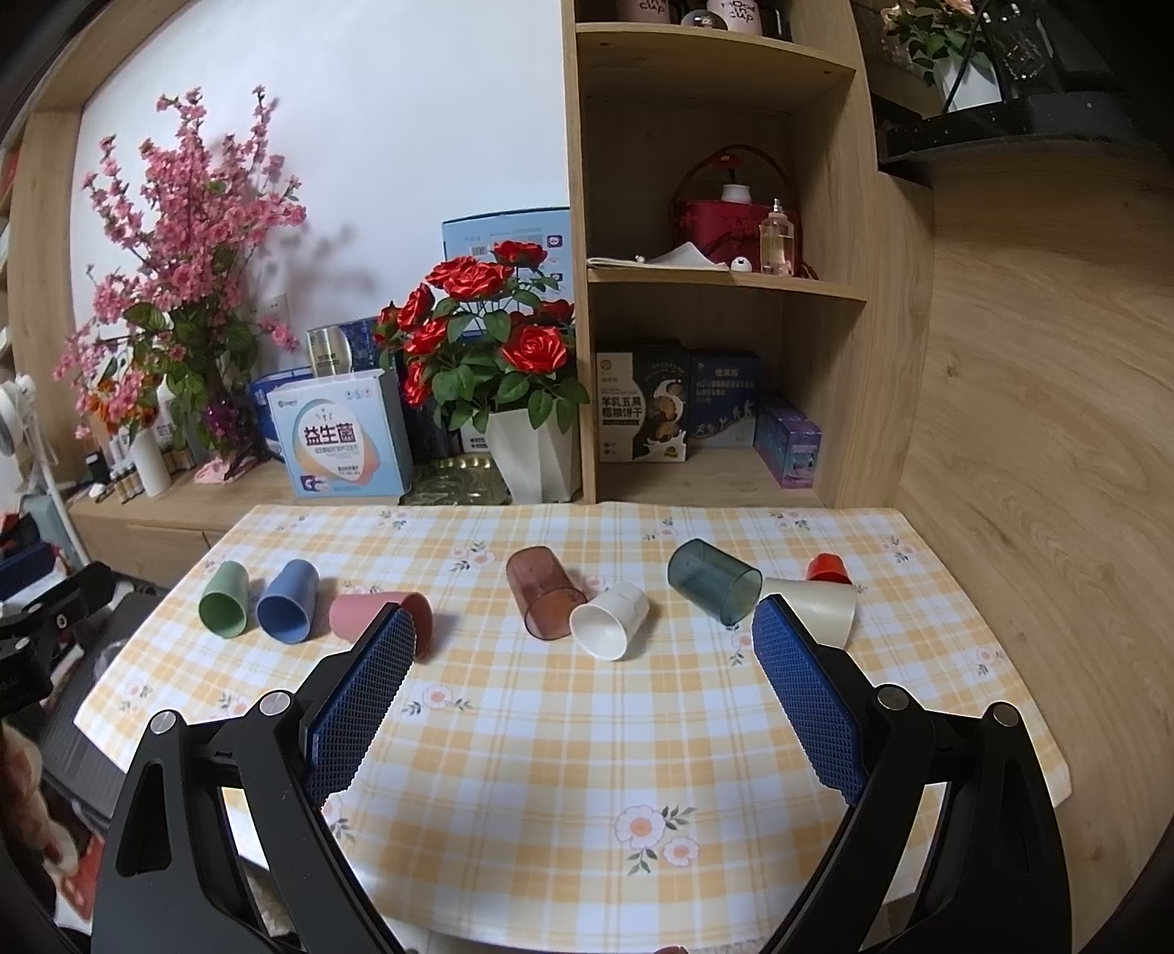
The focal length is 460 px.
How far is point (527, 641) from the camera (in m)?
0.463
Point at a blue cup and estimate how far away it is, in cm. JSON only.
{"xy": [279, 597], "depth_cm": 42.2}
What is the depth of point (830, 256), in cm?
59.9
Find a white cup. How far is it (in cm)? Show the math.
Location: (605, 624)
Edges: (587, 652), (627, 583)
Apparent size = sqrt((627 - 587)**2 + (652 - 583)**2) = 80 px
Physical size ~ 8.3 cm
Depth = focal length * physical size / apparent size = 460 * 8.3 / 80 = 47.7 cm
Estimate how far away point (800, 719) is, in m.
0.082
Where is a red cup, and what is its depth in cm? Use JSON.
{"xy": [825, 568], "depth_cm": 46.4}
